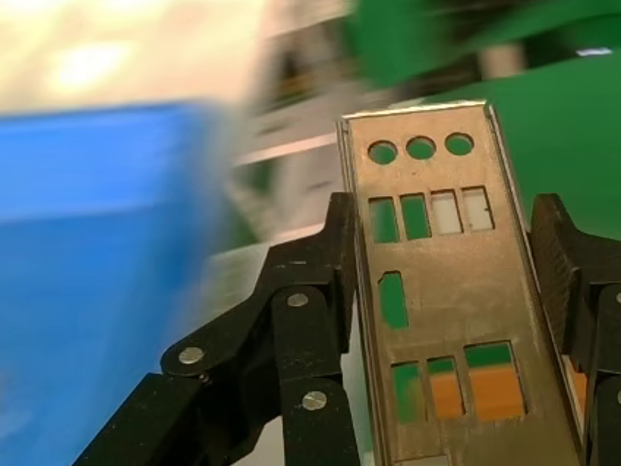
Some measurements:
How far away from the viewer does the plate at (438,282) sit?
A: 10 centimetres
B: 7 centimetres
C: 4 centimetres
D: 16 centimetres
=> D
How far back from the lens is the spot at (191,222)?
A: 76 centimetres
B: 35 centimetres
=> B
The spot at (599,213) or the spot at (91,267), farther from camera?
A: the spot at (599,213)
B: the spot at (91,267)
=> A
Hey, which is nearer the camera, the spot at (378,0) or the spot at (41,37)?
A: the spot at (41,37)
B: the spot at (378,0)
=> A
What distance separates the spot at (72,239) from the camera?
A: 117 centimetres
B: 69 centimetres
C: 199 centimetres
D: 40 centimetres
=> D
